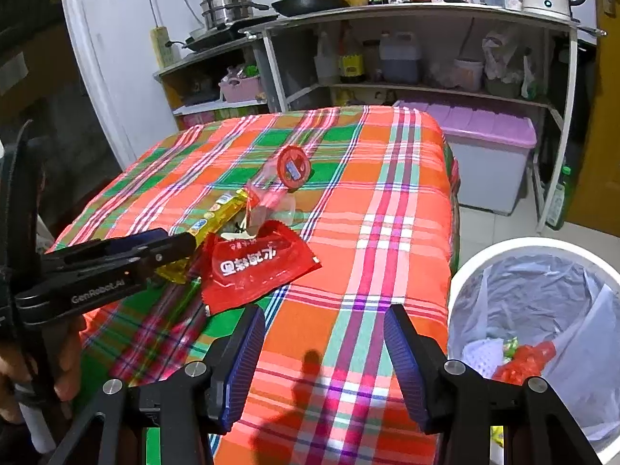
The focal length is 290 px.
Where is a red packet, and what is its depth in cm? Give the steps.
Position in the image: (253, 269)
Edge pixels: (201, 282), (298, 234)
Size in pixels = √((298 - 201)² + (282 - 234)²) = 108 px
Actual size ≈ 9.1 cm
Distance from the camera = focal length · actual size / size in pixels = 290 · 9.1 / 108 = 24.4 cm
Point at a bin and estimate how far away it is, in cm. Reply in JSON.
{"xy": [558, 338], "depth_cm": 26.4}
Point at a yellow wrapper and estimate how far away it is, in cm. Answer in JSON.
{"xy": [219, 215], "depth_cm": 25.2}
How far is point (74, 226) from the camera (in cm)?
38.6
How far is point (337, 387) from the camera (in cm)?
15.3
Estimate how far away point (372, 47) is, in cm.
101.3
